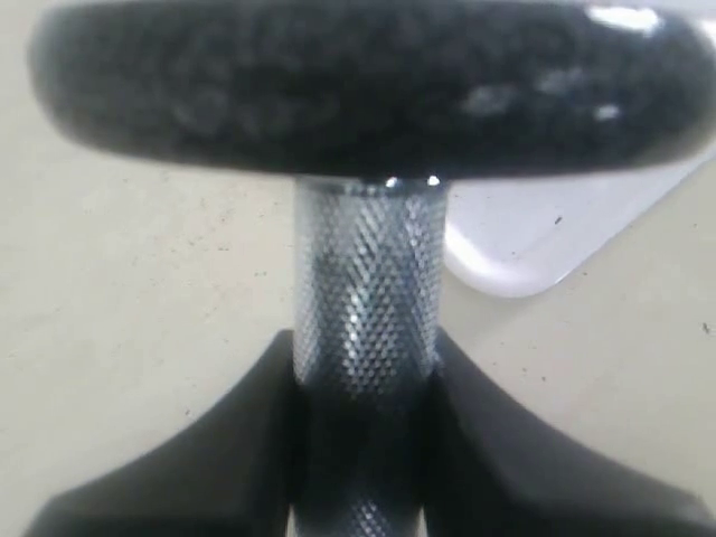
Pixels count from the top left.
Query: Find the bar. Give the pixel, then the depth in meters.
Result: (368, 290), 0.085 metres
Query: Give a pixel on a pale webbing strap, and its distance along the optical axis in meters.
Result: not in view
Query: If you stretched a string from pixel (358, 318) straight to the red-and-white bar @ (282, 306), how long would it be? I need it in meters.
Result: no red-and-white bar in view
